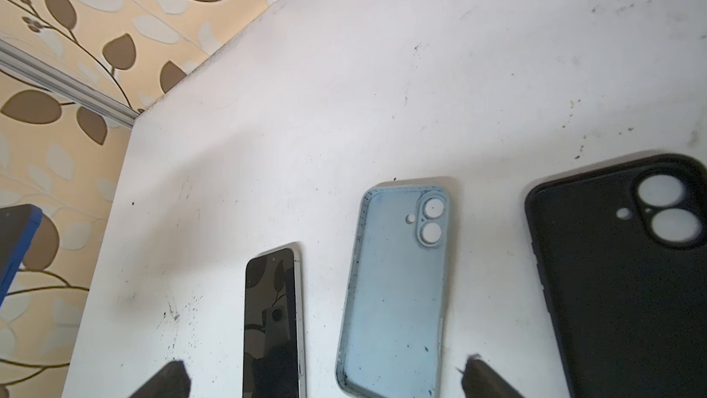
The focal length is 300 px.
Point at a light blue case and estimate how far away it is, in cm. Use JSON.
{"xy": [390, 301], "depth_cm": 22.3}
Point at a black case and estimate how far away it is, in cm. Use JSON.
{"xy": [631, 318], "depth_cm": 14.5}
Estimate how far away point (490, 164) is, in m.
0.21
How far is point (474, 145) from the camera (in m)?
0.22
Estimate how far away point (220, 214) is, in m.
0.39
